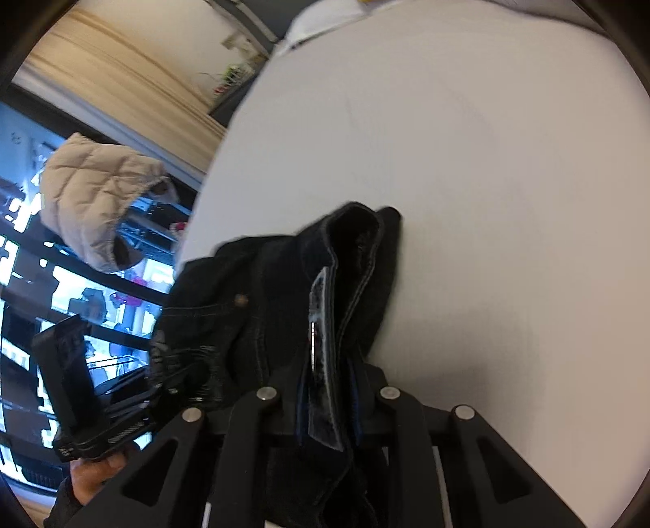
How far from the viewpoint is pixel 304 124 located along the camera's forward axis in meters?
0.295

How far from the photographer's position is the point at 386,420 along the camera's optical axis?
0.067 metres

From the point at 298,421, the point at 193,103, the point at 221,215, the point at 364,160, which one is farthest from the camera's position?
the point at 193,103

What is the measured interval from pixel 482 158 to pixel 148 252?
152.6 cm

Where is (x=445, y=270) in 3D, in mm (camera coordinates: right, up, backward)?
(72, 4, -137)

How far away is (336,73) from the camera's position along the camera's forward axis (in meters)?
0.326

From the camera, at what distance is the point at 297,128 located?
0.986 feet

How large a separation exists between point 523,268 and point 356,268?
100 millimetres

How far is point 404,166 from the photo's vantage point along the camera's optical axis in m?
0.180

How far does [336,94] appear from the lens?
289 millimetres

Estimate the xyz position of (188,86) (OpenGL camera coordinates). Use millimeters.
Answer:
(-858, 1199, -1052)

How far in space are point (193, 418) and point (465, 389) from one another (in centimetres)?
12.5

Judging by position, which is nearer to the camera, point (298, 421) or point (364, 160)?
point (298, 421)

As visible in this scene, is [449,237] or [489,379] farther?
[449,237]

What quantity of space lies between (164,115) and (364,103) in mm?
1356

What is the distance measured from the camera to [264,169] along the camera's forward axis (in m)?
0.299

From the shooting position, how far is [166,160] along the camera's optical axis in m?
1.029
